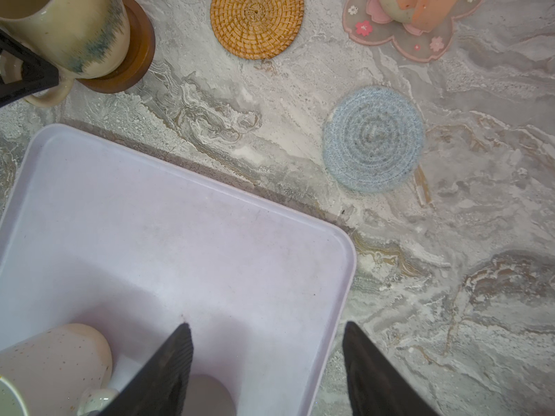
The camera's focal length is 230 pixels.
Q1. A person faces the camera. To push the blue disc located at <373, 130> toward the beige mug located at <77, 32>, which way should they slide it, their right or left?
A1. right

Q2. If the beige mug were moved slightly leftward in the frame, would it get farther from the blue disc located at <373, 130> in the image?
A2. yes

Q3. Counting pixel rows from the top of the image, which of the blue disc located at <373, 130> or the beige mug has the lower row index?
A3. the beige mug

